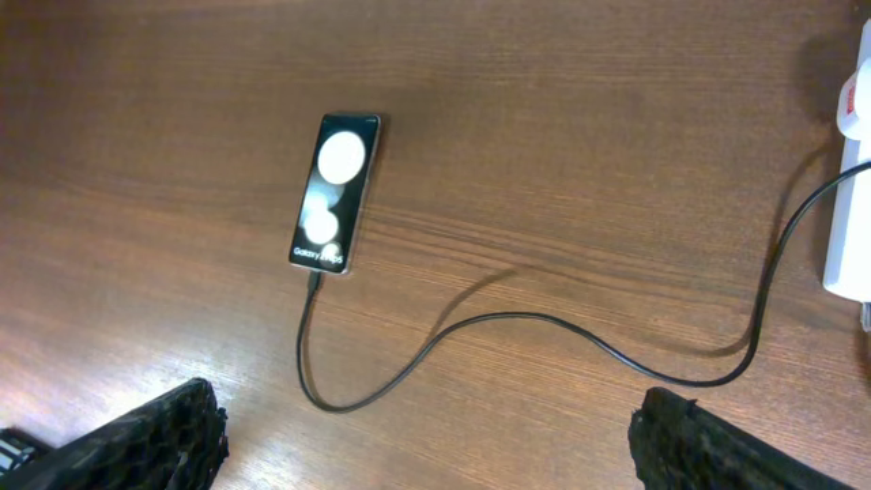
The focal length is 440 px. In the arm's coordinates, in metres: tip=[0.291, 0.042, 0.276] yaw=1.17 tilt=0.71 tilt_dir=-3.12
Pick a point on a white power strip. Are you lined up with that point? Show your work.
White power strip: at (848, 260)
Where the gripper would land, going straight down: (548, 356)
Offset right in the picture ≈ 0.196 m
Offset up in the picture ≈ 0.066 m
Picture right, in the arm's axes = (cos(yaw), sin(yaw)) = (cos(1.17), sin(1.17)) = (0.390, 0.921)
Picture up, in the arm's axes = (-sin(yaw), cos(yaw)) = (-0.921, 0.390)
Move = offset right * picture right + offset up * picture up = 0.196 * (0.390, 0.921) + 0.066 * (-0.921, 0.390) = (0.016, 0.206) m
Target = tip + move = (0.291, 0.042) + (0.016, 0.206) = (0.307, 0.248) m
Length of the move = sqrt(0.016^2 + 0.206^2) = 0.207 m
Lined up (within 0.02 m)? 0.207 >= 0.02, so no
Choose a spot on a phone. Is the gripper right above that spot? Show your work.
Phone: at (346, 144)
Where the gripper would land, going straight down: (548, 356)
Offset right in the picture ≈ -0.194 m
Offset up in the picture ≈ 0.209 m
Picture right, in the arm's axes = (cos(yaw), sin(yaw)) = (cos(1.17), sin(1.17)) = (0.390, 0.921)
Picture up, in the arm's axes = (-sin(yaw), cos(yaw)) = (-0.921, 0.390)
Move = offset right * picture right + offset up * picture up = -0.194 * (0.390, 0.921) + 0.209 * (-0.921, 0.390) = (-0.268, -0.097) m
Target = tip + move = (0.291, 0.042) + (-0.268, -0.097) = (0.023, -0.055) m
Length of the move = sqrt((-0.268)^2 + (-0.097)^2) = 0.285 m
Lined up (within 0.02 m)? 0.285 >= 0.02, so no
